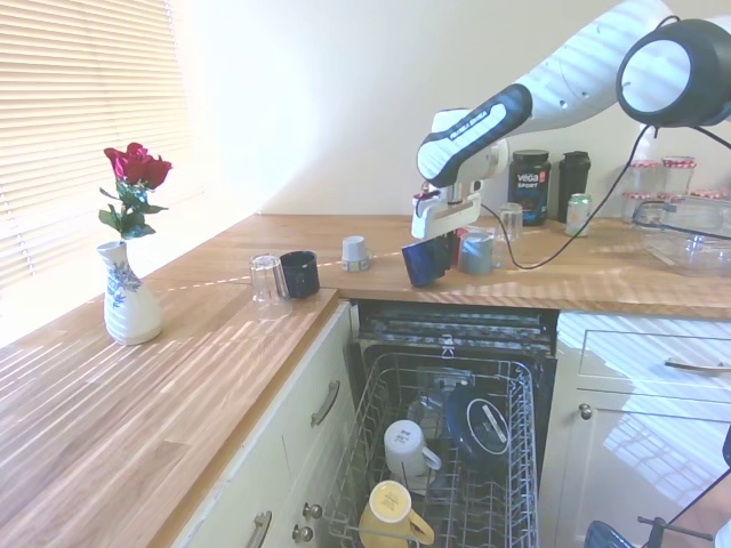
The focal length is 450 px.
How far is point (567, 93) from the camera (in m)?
0.615
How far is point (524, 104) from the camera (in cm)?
64.5
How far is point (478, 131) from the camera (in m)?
0.711
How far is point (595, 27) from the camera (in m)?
0.564
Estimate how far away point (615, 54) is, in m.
0.549
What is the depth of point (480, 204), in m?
1.031
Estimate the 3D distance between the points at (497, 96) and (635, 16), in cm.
19.1
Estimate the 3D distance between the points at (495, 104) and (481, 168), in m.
0.158
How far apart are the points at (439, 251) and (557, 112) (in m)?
0.440
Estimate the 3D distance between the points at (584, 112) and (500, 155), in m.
0.206
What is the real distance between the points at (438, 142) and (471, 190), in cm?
21.0
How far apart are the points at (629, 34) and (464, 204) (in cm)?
49.6
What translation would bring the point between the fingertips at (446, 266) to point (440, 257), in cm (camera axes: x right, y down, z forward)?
-1.6, -2.1, -1.7
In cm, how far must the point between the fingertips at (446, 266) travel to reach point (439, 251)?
4.6
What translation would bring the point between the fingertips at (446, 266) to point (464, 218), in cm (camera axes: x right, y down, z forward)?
3.4, -10.7, -4.0
